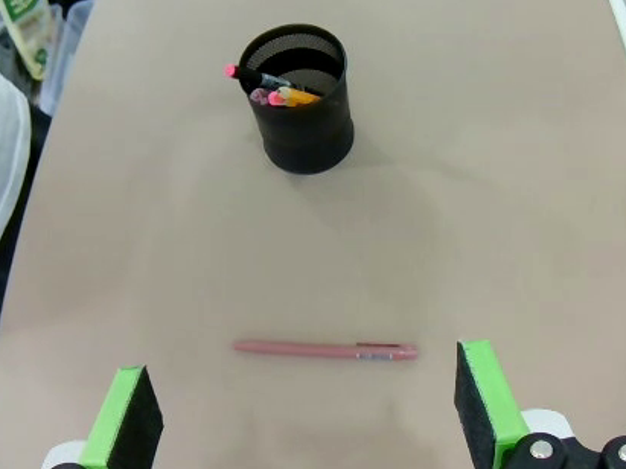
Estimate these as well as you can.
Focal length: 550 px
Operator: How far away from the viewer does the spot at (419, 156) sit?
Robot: Looks like 18.5 in.
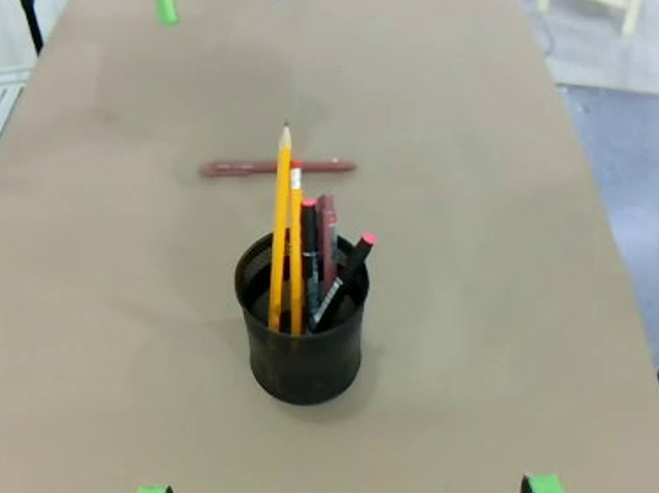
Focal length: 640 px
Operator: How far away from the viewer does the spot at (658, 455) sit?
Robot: Looks like 16.5 in.
